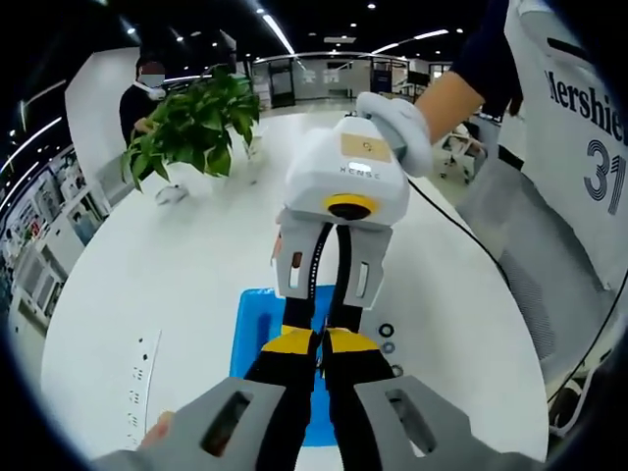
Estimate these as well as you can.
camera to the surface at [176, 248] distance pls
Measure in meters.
Its depth is about 0.358 m.
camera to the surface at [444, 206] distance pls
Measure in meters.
Its depth is about 0.407 m.
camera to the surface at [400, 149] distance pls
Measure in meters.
Its depth is about 0.106 m.
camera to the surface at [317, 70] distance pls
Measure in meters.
Its depth is about 4.639 m.
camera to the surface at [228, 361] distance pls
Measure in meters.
Its depth is about 0.201 m.
